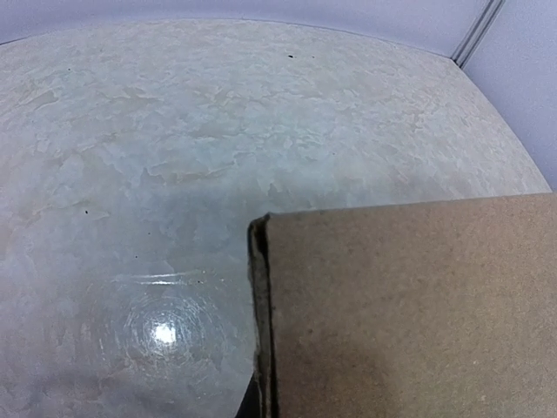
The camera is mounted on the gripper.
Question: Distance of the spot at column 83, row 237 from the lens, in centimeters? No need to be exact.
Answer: It's 20 cm away.

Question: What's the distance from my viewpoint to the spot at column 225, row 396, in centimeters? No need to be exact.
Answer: The spot at column 225, row 396 sits about 17 cm away.

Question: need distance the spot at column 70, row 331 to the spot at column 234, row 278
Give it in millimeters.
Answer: Roughly 124 mm.

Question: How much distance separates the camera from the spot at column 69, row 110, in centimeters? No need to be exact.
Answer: Roughly 26 cm.

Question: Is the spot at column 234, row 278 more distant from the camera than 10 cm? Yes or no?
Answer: yes

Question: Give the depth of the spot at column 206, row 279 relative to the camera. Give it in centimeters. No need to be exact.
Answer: Its depth is about 21 cm.

